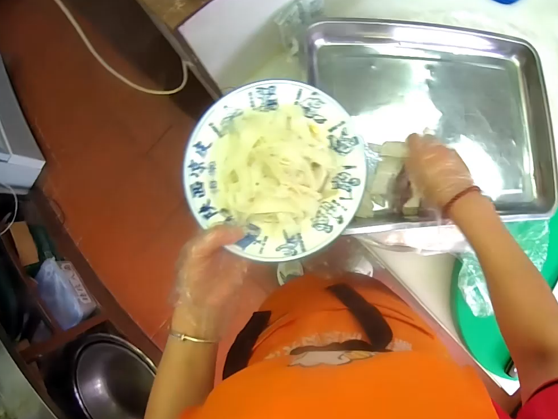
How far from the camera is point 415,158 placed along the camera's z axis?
459 millimetres

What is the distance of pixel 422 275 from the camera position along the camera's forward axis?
1.991ft

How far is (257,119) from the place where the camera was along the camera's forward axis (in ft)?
1.250

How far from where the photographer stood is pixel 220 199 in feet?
1.300

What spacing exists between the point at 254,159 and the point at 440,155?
23.9 centimetres

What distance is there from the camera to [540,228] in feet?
1.557

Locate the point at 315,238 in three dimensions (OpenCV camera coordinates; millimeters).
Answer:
(40, 32, 386)

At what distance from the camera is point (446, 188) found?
0.409 metres

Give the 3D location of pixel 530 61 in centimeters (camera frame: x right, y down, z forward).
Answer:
(44.7, -30.3, 48.9)

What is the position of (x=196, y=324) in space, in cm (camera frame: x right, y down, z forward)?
(-9.9, 12.6, 37.8)

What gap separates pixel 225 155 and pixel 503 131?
0.476 m

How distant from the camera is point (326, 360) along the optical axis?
0.834ft

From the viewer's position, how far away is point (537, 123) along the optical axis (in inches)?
19.24

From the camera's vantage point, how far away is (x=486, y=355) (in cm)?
52.8
